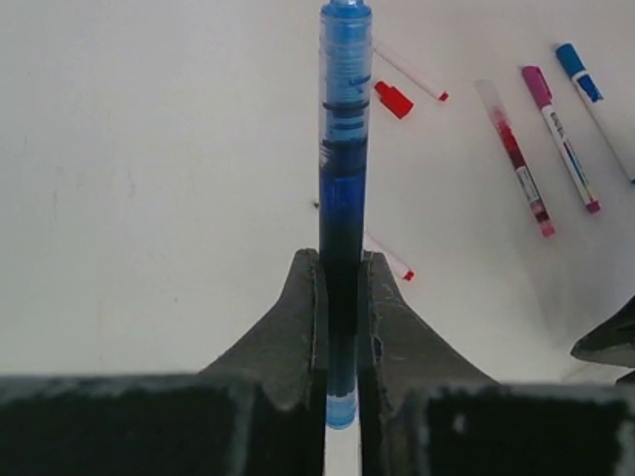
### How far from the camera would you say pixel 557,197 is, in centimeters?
Roughly 47.9 cm.

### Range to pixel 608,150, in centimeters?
Roughly 50.6 cm.

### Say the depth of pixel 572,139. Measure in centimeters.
Roughly 50.3 cm.

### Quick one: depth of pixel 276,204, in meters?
Roughly 0.429 m.

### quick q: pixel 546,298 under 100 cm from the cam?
Yes.

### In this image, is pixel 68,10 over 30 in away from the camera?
No.

